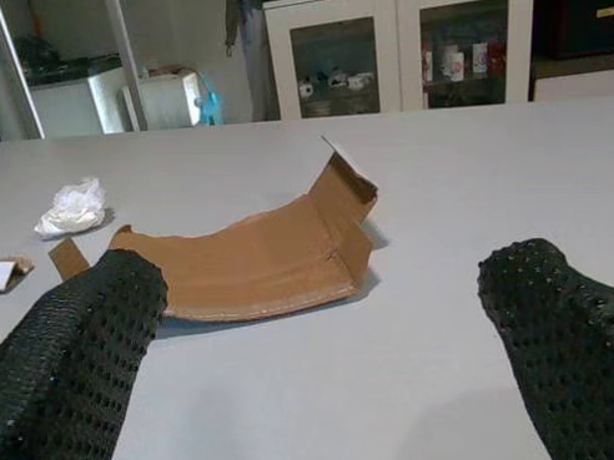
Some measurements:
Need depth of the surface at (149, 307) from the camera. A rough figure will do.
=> about 88 mm
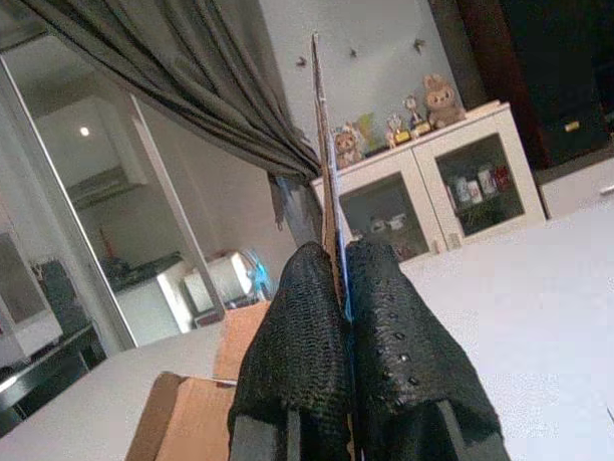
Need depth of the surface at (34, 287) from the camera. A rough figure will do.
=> about 1106 mm
